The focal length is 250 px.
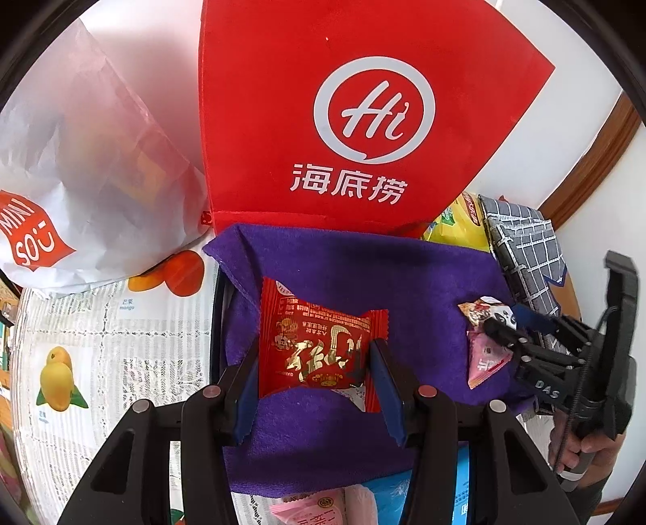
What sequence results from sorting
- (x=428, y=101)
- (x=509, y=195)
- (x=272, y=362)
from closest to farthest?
(x=272, y=362) < (x=428, y=101) < (x=509, y=195)

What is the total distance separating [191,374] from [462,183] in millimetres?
284

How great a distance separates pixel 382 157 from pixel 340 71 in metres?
0.075

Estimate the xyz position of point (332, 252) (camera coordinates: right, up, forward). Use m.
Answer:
(0.012, 0.027, 0.235)

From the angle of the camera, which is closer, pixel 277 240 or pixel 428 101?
pixel 428 101

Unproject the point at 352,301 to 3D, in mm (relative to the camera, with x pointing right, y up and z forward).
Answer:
(31, -19, 231)

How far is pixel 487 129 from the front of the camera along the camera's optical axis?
0.432 feet

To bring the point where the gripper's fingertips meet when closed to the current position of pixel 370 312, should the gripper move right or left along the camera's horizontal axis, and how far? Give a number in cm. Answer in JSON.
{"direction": "right", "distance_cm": 2.6}

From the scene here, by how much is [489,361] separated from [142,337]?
12.86 inches

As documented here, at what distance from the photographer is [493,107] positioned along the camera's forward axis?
4.44 inches

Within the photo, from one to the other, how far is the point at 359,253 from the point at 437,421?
0.197m

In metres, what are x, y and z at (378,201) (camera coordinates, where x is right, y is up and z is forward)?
(0.052, 0.069, 0.203)

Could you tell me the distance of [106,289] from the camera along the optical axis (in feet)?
0.581

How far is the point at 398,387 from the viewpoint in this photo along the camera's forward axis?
2.91 inches

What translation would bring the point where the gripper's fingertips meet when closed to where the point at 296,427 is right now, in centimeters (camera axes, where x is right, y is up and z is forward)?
(-1.6, -7.5, 3.1)

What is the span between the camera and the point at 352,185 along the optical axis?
0.613 ft

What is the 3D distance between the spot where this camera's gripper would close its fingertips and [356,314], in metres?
0.101

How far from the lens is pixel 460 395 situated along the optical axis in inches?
7.88

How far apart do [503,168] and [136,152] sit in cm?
49.8

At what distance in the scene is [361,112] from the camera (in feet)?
0.427

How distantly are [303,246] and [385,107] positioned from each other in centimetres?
13.9

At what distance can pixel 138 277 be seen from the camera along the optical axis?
0.636ft

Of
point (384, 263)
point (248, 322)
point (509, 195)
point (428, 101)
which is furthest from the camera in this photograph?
point (509, 195)

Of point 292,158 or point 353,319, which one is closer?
point 353,319

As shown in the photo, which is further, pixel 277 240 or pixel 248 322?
pixel 277 240

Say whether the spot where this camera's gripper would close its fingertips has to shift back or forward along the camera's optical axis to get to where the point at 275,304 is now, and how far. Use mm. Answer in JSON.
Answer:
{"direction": "back", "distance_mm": 23}

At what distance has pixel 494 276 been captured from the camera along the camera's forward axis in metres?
0.268
